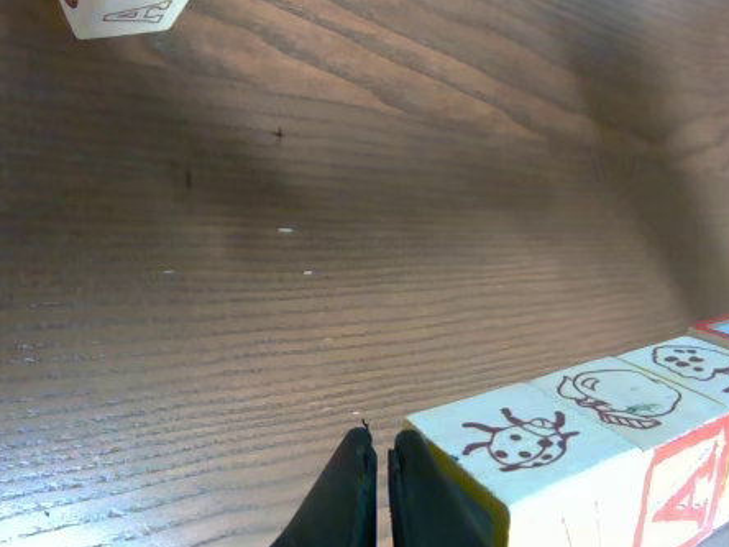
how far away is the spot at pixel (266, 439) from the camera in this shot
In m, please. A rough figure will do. That's 0.19 m.
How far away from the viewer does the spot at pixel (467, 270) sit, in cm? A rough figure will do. About 25 cm from the camera.
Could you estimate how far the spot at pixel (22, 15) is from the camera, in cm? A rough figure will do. The camera is 15 cm from the spot at pixel (22, 15).
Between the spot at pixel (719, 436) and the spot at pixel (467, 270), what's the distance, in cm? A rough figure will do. roughly 15 cm
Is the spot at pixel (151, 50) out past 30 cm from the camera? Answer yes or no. no
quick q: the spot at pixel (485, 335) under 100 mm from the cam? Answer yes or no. no
